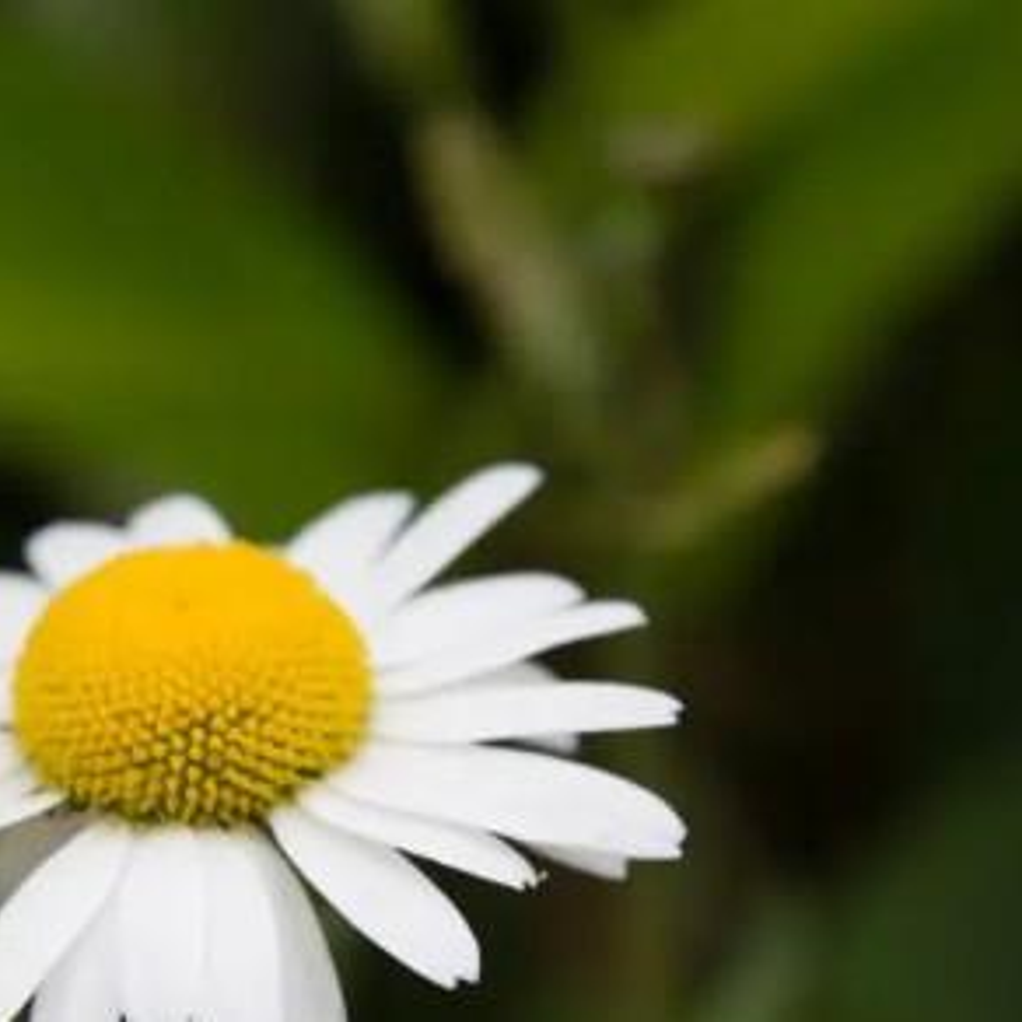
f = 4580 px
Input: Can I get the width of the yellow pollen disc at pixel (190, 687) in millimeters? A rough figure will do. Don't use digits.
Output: Sixteen millimetres.
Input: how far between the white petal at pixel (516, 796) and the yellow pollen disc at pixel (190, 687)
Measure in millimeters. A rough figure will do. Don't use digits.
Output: Seventeen millimetres.
